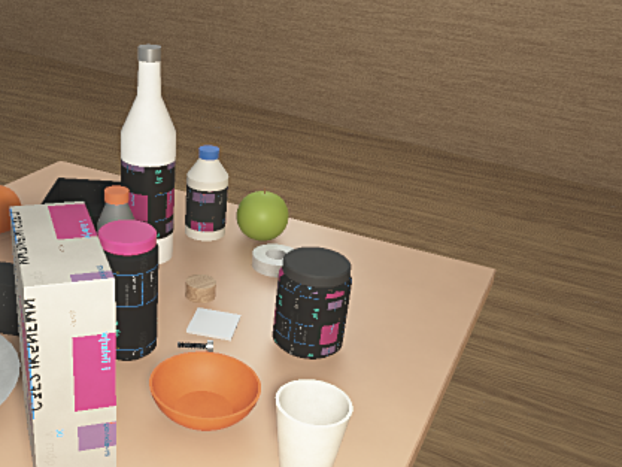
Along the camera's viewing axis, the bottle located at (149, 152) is 97.6 centimetres out.
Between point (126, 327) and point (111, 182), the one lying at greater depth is point (111, 182).
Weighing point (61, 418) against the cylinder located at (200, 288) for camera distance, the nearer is point (61, 418).
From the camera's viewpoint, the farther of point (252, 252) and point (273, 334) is point (252, 252).
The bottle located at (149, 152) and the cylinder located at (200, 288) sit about 19.3 centimetres from each other.
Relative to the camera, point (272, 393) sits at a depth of 81.5 centimetres.
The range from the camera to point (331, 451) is 67.7 centimetres.
